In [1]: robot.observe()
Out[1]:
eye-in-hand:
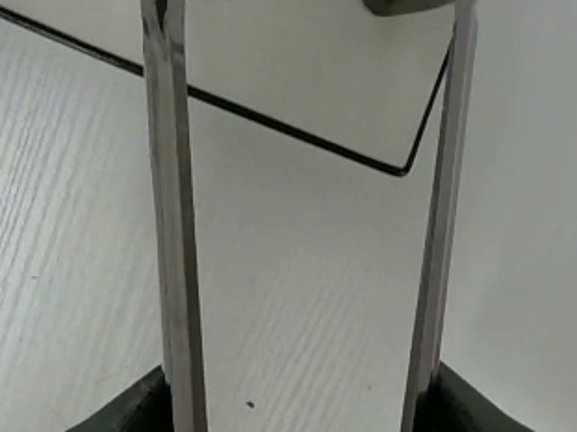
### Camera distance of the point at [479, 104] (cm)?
29.8 centimetres

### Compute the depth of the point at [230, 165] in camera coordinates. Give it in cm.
28.2 centimetres

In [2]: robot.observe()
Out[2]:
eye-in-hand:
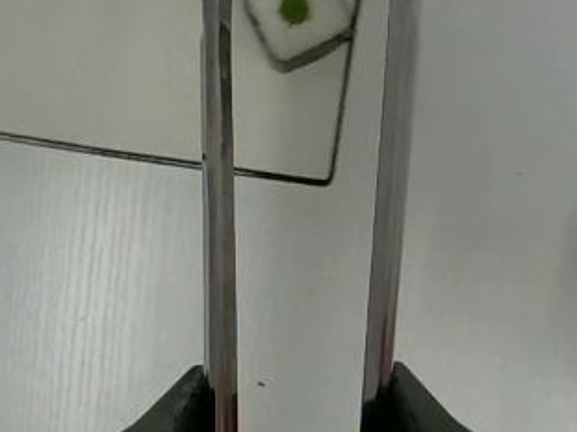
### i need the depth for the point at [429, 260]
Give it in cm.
39.0 centimetres

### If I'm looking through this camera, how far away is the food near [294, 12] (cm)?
34.2 centimetres

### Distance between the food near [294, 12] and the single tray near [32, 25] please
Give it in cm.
12.5 centimetres

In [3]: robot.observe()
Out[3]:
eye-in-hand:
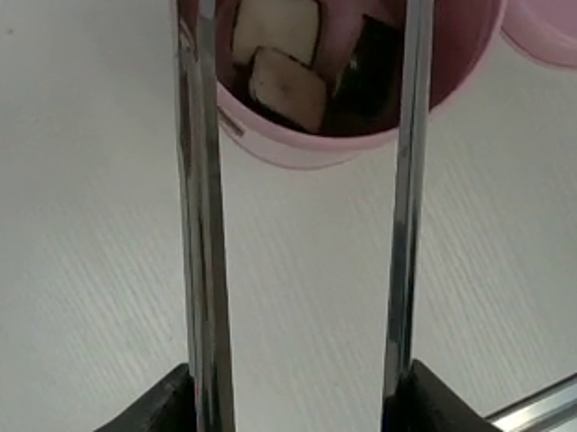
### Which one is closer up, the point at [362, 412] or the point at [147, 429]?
The point at [147, 429]

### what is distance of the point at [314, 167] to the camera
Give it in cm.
38.0 centimetres

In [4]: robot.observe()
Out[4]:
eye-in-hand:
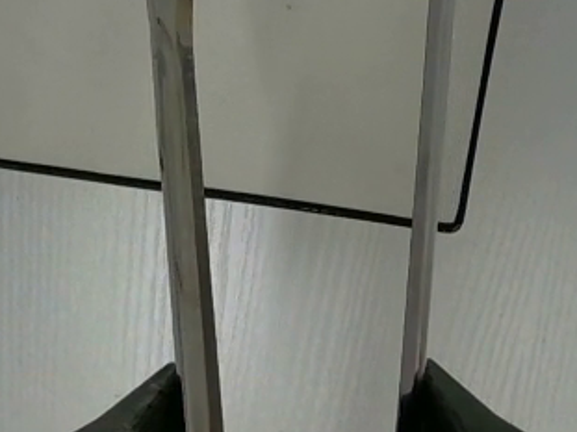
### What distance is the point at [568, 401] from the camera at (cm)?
27.1 centimetres

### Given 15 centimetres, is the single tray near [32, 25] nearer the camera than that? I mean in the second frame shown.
No

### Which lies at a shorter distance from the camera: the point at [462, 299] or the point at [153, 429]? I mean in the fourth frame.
The point at [153, 429]

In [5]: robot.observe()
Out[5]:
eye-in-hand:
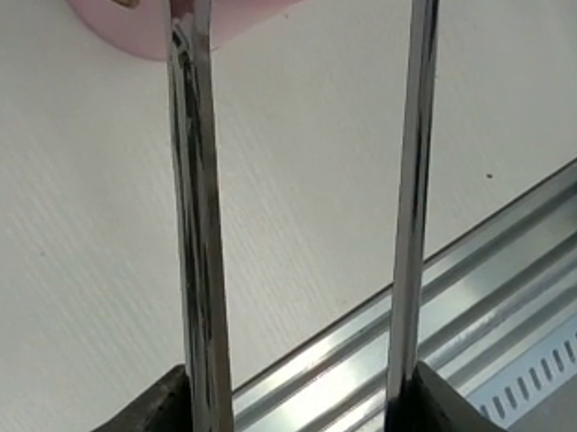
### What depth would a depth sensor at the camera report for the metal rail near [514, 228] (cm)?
45.8 centimetres

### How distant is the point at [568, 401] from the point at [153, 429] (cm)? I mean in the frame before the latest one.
20.9 centimetres

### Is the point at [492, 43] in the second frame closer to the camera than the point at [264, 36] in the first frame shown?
No

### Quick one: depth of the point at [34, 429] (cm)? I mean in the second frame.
37.5 centimetres

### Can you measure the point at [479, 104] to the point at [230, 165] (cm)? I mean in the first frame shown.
10.4 centimetres

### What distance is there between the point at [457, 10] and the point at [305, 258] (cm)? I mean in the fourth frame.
9.9 centimetres

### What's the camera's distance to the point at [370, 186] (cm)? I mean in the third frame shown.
39.1 centimetres

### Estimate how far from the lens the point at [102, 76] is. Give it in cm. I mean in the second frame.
36.1 centimetres

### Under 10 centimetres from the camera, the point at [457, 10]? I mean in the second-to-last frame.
No

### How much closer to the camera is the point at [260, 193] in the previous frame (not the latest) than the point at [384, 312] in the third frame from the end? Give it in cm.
13.4 centimetres

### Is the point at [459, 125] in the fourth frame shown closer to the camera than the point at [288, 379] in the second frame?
Yes

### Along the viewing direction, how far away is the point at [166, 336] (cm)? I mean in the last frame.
37.8 centimetres

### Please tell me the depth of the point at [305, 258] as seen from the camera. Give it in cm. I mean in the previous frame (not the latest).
26.6 centimetres

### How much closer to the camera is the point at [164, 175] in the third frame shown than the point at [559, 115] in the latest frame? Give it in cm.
8.4 centimetres

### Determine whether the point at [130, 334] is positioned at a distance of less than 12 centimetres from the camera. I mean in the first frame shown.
No

